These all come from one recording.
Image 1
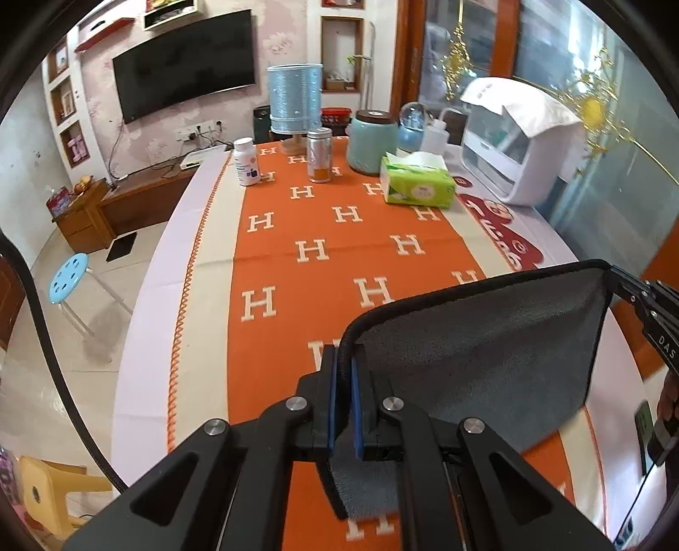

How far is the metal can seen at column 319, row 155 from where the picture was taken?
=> around 18.7 inches
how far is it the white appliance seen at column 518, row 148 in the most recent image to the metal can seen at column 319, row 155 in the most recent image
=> around 17.1 inches
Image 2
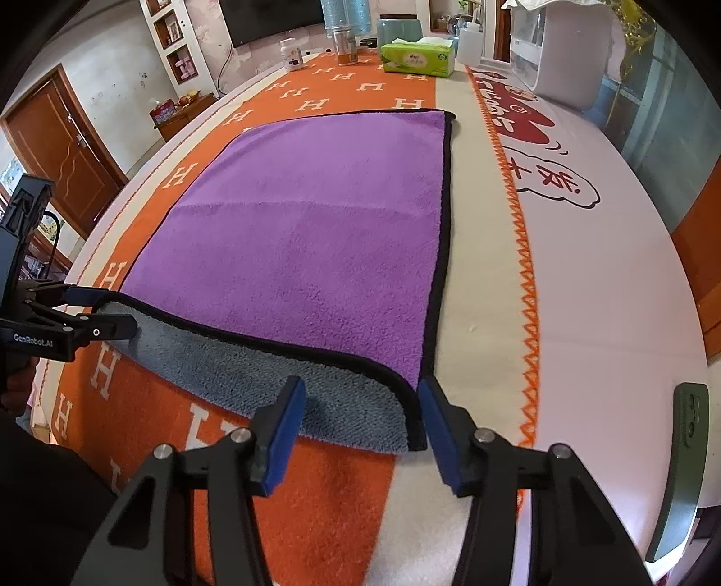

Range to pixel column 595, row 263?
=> around 6.3 inches
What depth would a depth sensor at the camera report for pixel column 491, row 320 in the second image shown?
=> around 5.9 inches
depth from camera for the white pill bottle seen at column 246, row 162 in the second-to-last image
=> around 18.6 inches
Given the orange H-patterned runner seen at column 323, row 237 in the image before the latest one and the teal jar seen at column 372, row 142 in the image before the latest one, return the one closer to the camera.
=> the orange H-patterned runner
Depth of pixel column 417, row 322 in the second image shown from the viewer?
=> around 5.9 inches
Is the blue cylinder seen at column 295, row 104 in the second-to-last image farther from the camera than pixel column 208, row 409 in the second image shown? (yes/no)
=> yes
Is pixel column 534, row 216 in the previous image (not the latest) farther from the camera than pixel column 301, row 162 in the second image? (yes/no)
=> yes
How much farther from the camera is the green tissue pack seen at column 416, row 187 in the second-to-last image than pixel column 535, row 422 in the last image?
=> 12.5 inches
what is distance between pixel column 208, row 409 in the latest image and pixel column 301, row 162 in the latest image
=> around 9.1 inches
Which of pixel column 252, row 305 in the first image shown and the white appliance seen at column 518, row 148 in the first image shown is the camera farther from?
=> the white appliance seen at column 518, row 148 in the first image shown
